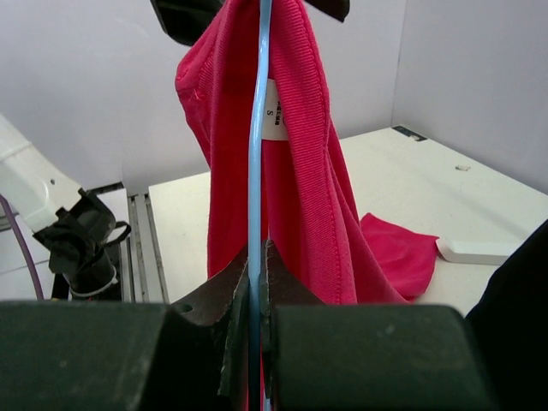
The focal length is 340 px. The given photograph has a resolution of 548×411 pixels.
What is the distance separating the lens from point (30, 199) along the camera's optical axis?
39.5 centimetres

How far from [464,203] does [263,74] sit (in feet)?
2.037

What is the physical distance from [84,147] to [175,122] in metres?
0.194

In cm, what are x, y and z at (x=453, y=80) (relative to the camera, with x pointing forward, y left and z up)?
(75.7, -40.8, 29.5)

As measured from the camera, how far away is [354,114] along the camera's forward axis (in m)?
0.910

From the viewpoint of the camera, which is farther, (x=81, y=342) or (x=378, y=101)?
(x=378, y=101)

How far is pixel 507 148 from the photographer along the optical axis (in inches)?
27.18

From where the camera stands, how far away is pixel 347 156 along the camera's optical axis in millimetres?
815

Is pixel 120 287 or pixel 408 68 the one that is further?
pixel 408 68

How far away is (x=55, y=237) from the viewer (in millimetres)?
415

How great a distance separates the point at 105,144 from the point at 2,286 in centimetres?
32.6

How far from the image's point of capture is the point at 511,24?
2.021 ft

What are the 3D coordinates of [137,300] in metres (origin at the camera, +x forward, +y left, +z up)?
(0.500, 0.205, -0.136)

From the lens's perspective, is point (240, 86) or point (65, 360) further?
point (240, 86)

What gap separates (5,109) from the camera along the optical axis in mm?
610

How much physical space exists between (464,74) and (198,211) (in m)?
0.646

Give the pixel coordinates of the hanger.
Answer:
[259, 171]

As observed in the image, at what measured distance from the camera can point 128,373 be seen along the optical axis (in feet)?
0.095
